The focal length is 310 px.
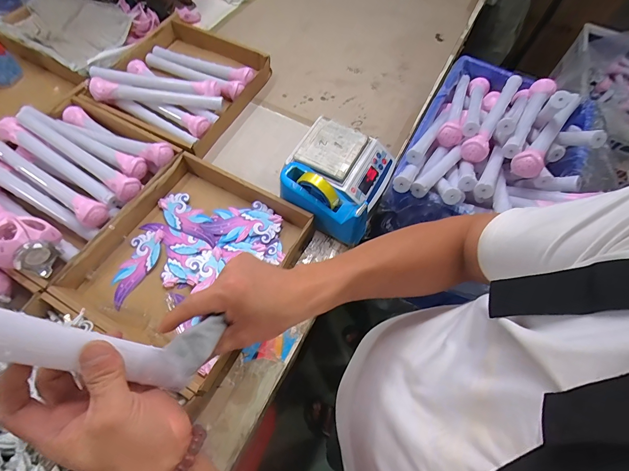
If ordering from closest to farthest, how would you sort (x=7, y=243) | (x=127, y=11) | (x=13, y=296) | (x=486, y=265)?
(x=486, y=265) < (x=7, y=243) < (x=13, y=296) < (x=127, y=11)

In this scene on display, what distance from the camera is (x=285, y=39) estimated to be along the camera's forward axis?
3.563ft

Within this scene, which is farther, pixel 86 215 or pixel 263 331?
pixel 86 215

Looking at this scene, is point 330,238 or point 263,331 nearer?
point 263,331

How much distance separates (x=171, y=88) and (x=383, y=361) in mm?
827

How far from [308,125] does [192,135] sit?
0.985 ft

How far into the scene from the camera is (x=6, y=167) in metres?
0.670

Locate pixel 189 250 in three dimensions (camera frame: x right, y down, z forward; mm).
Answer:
(-261, 31, 659)

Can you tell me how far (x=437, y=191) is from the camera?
658 millimetres

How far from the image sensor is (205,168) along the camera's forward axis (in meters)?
0.718

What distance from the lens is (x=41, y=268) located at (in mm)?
587

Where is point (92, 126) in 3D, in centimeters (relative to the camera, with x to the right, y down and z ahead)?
(-53.9, -26.5, 76.5)

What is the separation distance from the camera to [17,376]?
21.1 centimetres

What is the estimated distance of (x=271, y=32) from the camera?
1.102 metres

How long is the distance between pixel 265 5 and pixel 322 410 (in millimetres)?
1466

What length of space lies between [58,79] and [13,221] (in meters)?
0.555

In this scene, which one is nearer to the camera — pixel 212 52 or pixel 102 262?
pixel 102 262

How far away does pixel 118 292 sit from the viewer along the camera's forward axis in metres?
0.616

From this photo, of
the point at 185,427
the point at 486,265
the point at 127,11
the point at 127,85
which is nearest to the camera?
the point at 185,427

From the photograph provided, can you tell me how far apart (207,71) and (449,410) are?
3.179ft

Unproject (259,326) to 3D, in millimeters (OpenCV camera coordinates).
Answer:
(-46, 75, 259)

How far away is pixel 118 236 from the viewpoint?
64.4cm

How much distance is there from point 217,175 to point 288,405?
34.10 inches
